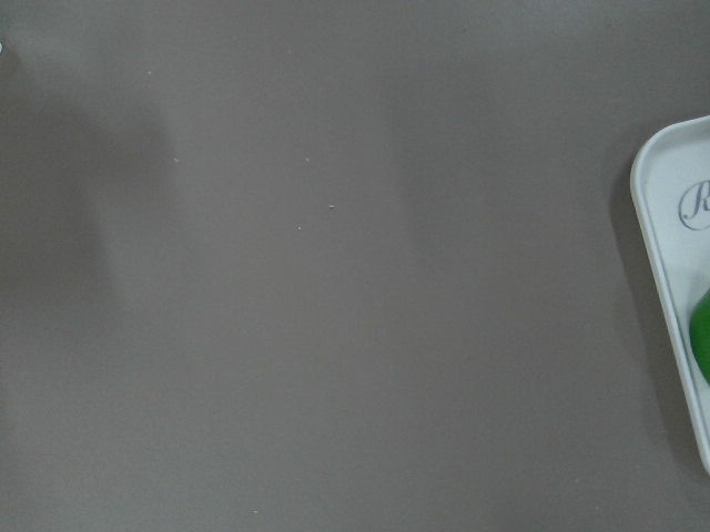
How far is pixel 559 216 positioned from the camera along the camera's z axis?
299 mm

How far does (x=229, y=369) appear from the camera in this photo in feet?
0.930

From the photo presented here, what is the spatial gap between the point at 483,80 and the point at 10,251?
0.923ft

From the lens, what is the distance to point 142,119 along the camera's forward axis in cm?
28.7

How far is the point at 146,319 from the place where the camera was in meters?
0.282

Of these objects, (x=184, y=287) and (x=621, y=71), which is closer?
(x=184, y=287)

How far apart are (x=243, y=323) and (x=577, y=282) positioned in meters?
0.192

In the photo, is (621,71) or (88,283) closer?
(88,283)

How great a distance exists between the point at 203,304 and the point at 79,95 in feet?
0.444

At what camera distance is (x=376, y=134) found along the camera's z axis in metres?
0.295

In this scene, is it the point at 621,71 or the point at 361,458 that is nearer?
the point at 361,458

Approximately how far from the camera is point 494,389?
0.957 feet

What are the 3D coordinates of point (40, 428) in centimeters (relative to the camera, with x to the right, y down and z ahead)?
(-16.9, 8.6, 27.6)

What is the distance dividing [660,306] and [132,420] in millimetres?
305

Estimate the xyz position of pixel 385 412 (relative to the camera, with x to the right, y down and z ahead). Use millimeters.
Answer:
(17, 80, 287)

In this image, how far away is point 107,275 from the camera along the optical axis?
0.282 metres

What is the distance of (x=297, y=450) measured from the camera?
0.284 meters

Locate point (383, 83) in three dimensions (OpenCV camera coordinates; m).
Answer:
(0.016, -0.107, 0.297)

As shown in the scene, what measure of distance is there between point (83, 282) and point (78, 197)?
47 millimetres

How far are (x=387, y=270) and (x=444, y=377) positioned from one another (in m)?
0.068

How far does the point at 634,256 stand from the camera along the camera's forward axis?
0.986 ft
